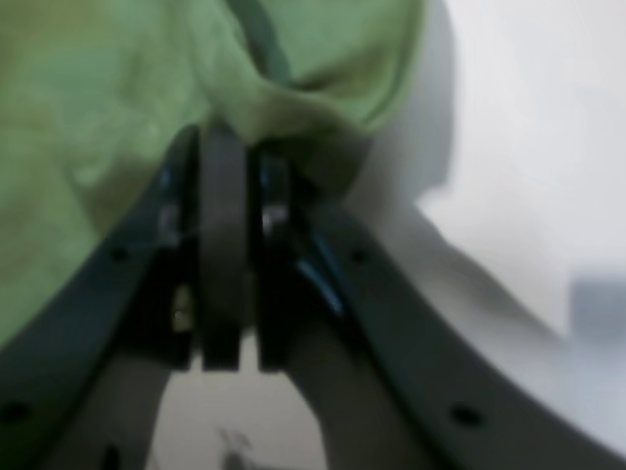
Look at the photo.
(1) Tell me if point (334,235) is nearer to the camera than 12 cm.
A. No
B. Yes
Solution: B.
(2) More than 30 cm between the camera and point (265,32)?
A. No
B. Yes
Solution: A.
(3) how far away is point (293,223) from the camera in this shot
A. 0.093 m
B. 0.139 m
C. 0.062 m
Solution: A.
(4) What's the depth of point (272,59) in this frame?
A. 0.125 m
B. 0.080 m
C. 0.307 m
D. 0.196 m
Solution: A.
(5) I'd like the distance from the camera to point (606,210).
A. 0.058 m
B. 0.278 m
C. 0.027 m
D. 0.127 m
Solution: D.
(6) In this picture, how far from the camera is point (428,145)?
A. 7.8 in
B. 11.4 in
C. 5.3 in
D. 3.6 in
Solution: C.
